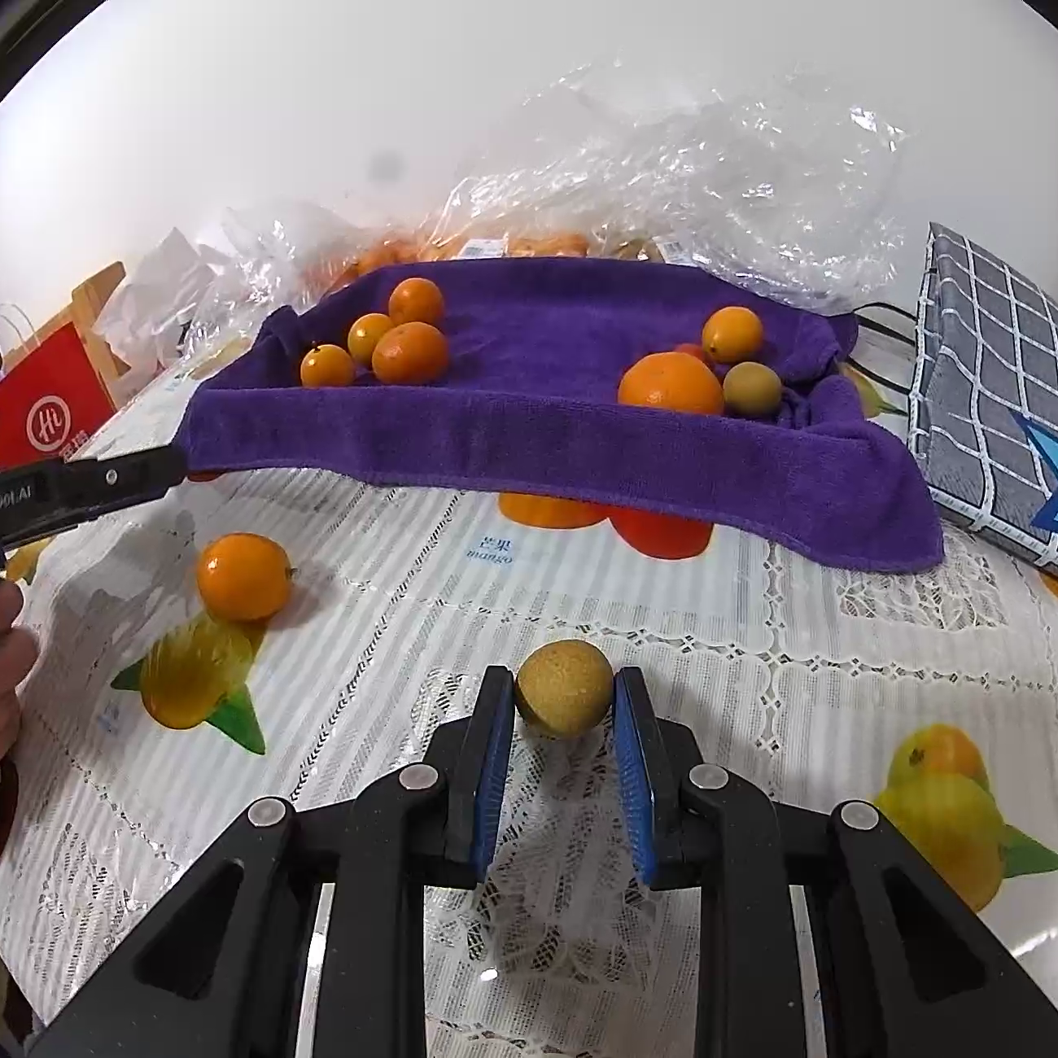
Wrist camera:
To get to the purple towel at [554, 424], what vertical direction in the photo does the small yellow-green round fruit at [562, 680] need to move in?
up

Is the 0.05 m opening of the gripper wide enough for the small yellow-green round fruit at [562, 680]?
yes

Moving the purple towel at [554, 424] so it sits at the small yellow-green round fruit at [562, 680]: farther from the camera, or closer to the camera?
closer

